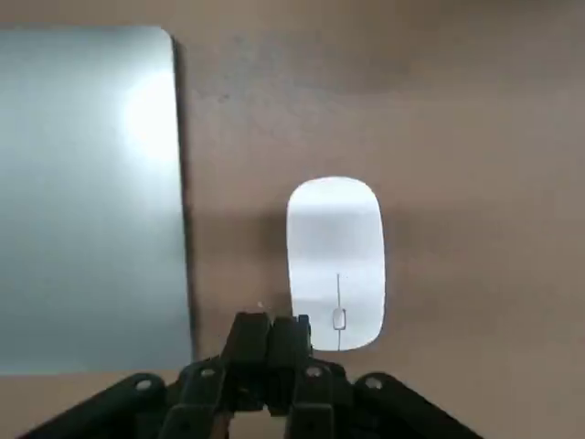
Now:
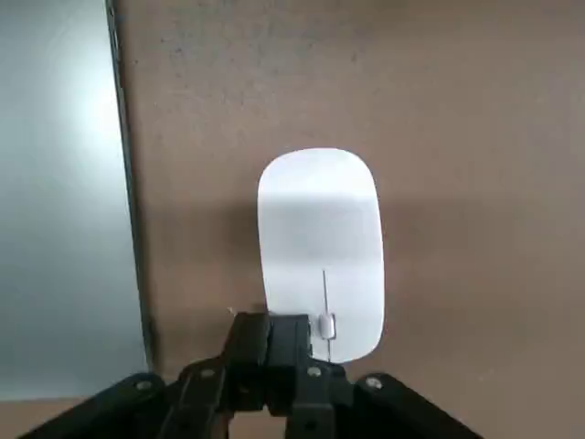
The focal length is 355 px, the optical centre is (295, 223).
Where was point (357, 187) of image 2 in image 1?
[364, 206]
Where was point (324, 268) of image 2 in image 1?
[339, 272]
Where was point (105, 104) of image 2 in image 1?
[169, 137]
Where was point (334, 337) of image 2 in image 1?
[344, 327]
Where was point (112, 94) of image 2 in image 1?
[175, 129]
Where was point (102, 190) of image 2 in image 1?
[163, 204]
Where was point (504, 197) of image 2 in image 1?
[483, 217]
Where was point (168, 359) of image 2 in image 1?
[207, 343]
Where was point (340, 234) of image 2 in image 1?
[351, 244]
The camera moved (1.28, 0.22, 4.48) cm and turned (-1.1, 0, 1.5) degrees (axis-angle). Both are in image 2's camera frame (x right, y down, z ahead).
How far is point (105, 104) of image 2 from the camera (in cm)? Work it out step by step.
Match in image 1: (169, 137)
Lens distortion: small
With the camera's turn undone = (169, 137) rotated by (1.1, 0, -1.5) degrees = (166, 133)
Shift in x = 166 - 105 = 61 px
Pixels from centre = 166 - 295 = -129 px
Depth = (focal length · move right - pixels from centre · move ahead) / shift = (355 · 1.28 - (-129) · 4.48) / 61 = (454.4 - (-577.92)) / 61 = 1032.32 / 61 = 16.9 cm
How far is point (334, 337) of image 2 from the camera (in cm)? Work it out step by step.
Match in image 1: (344, 327)
Lens distortion: small
With the camera's turn undone = (344, 327) rotated by (1.1, 0, -1.5) degrees = (346, 318)
Shift in y = 318 - 337 = -19 px
Pixels from centre = 318 - 223 = 95 px
Depth = (focal length · move down - pixels from centre · move ahead) / shift = (355 · 0.22 - 95 · 4.48) / (-19) = (78.1 - 425.6) / (-19) = -347.5 / (-19) = 18.3 cm
